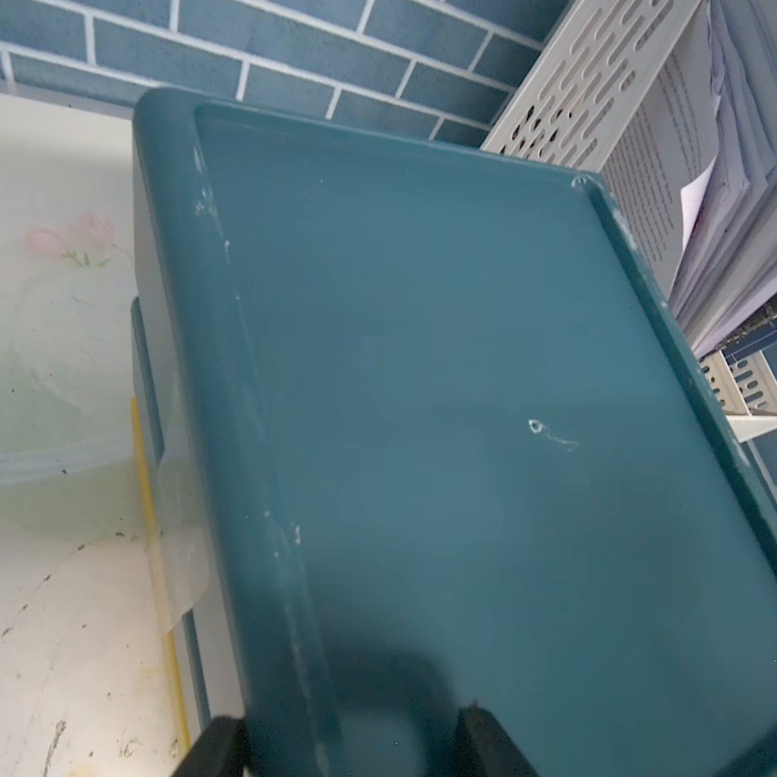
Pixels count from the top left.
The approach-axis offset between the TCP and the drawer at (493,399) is 6.2 cm.
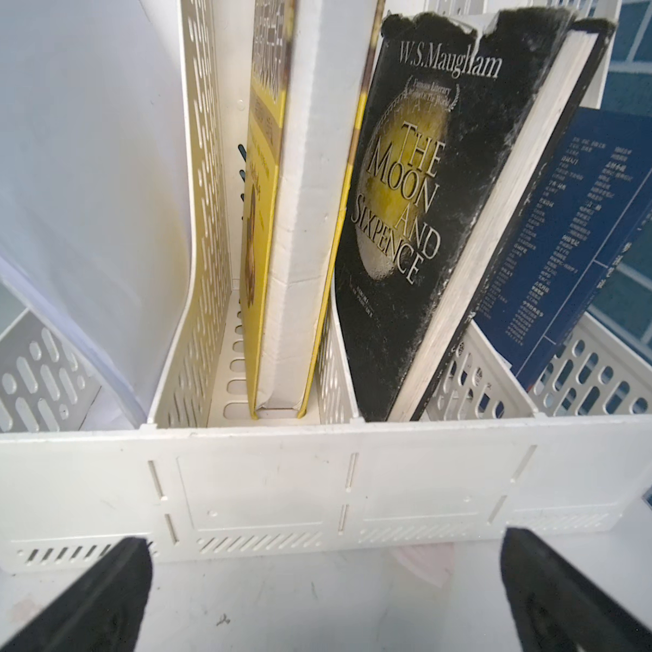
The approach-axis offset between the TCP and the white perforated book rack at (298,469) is 5.2 cm.
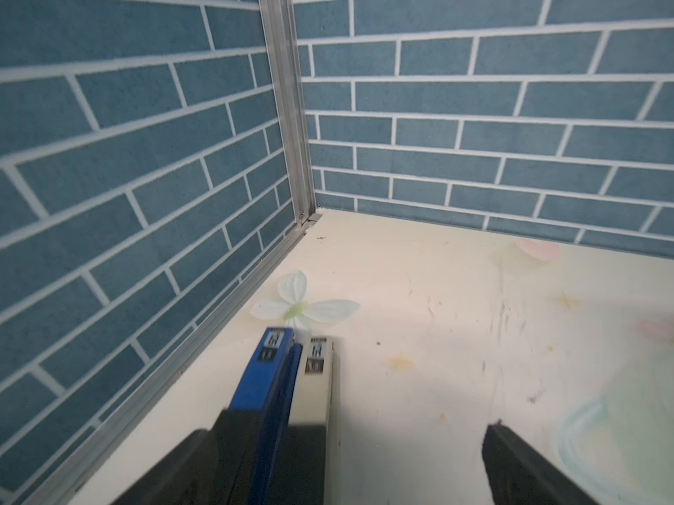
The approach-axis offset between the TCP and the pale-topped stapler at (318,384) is 7.7 cm.
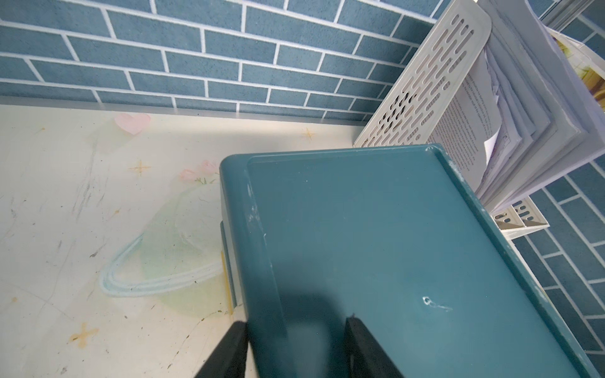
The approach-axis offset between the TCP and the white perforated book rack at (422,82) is 31.1 cm.
